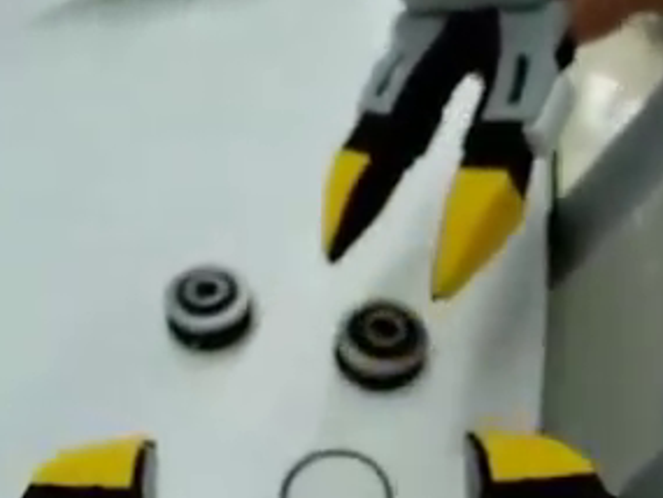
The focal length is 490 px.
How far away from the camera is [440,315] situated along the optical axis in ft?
0.83

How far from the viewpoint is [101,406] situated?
201 millimetres

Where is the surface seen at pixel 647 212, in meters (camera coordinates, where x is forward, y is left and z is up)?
(0.255, -0.191, 0.018)

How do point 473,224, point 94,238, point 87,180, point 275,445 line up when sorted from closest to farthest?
point 473,224 → point 275,445 → point 94,238 → point 87,180

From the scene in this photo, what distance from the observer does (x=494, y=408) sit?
0.21 meters

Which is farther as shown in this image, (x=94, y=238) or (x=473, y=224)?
(x=94, y=238)

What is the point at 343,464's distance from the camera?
193 millimetres

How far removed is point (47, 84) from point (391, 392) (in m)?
0.47

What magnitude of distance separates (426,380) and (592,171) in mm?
189

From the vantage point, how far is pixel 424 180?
34.0 centimetres

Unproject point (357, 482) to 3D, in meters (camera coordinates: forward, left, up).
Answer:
(0.187, -0.011, -0.096)

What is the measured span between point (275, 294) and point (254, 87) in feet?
0.84

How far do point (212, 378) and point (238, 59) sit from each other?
1.253 feet

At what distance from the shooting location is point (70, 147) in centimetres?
35.8

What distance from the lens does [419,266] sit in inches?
11.02

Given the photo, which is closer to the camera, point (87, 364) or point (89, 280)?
point (87, 364)

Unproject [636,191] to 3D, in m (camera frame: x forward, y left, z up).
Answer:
(0.267, -0.192, 0.032)

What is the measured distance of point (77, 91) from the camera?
1.438 ft

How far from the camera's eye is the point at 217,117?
39.7 centimetres

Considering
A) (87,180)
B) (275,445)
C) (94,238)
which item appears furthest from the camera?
(87,180)

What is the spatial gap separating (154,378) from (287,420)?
0.07m

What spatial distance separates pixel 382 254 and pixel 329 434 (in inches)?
4.58

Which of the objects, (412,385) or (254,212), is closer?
(412,385)
